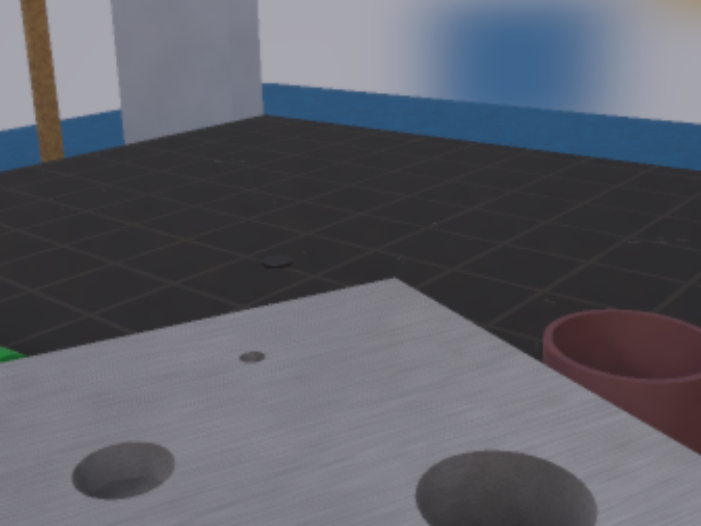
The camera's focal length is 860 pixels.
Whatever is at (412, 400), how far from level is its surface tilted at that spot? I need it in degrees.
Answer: about 0 degrees
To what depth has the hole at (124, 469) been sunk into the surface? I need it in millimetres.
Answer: about 11 mm
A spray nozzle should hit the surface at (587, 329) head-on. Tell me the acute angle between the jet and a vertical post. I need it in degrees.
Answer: about 90 degrees
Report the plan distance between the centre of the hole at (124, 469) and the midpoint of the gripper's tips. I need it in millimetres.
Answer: about 80 mm
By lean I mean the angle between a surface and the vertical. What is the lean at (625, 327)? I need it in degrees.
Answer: about 0 degrees
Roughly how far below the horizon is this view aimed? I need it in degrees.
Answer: about 20 degrees
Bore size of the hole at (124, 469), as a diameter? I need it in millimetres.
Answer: about 25 mm
